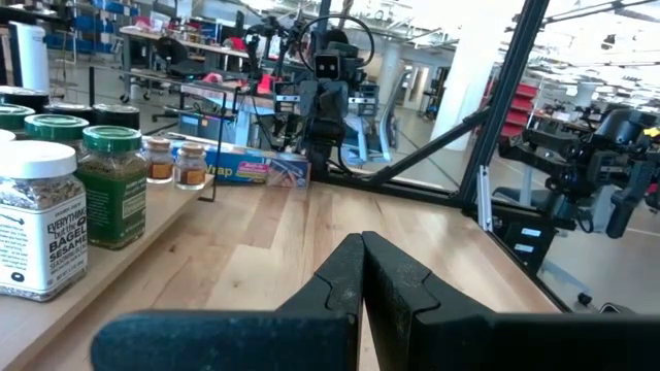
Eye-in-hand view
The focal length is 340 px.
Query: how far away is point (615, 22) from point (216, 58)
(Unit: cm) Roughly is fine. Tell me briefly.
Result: The direct distance between point (216, 58) and point (615, 22) works out to 411 cm.
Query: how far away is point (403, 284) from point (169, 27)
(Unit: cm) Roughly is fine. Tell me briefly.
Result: The direct distance between point (169, 27) and point (403, 284) works out to 434 cm.
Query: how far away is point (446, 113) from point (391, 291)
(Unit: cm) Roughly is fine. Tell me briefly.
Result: The direct distance between point (391, 291) and point (446, 113) works out to 414 cm.
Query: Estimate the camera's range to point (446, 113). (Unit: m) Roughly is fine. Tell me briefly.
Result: The z-distance from the camera to point (446, 113) is 3.90 m.
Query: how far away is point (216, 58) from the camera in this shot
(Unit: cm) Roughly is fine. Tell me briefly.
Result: The range from the camera to point (216, 58) is 356 cm.
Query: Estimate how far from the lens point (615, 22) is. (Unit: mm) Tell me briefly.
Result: From the lens, point (615, 22) is about 3334 mm away.
